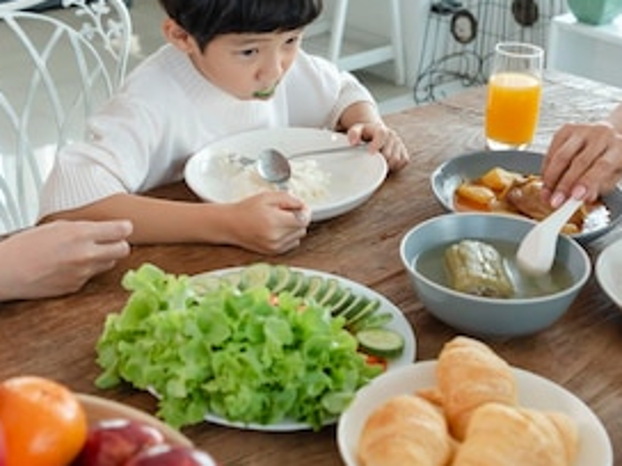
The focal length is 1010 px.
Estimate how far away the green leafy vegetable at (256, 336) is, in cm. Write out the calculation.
Opposite edges: (97, 359), (377, 368)
Actual size parallel to the image plane ≈ 24.2 cm
Size in the image = √((377 - 97)² + (368 - 359)²) = 280 px
Distance from the camera = focal length · actual size / size in the image = 1010 · 24.2 / 280 = 87.3 cm
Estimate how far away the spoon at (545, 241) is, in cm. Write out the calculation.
Opposite edges: (571, 198), (532, 275)
Actual size parallel to the image plane ≈ 9.4 cm
Size in the image = √((571 - 532)² + (275 - 198)²) = 86 px
Distance from the camera = focal length · actual size / size in the image = 1010 · 9.4 / 86 = 110.4 cm
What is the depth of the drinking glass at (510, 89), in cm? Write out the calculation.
Opposite edges: (518, 42), (507, 149)
Actual size parallel to the image plane ≈ 16.6 cm
Size in the image = √((518 - 507)² + (149 - 42)²) = 108 px
Distance from the camera = focal length · actual size / size in the image = 1010 · 16.6 / 108 = 155.2 cm
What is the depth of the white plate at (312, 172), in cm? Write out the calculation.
Opposite edges: (196, 153), (379, 188)
Actual size parallel to the image plane ≈ 26.4 cm
Size in the image = √((379 - 196)² + (188 - 153)²) = 186 px
Distance from the camera = focal length · actual size / size in the image = 1010 · 26.4 / 186 = 143.4 cm
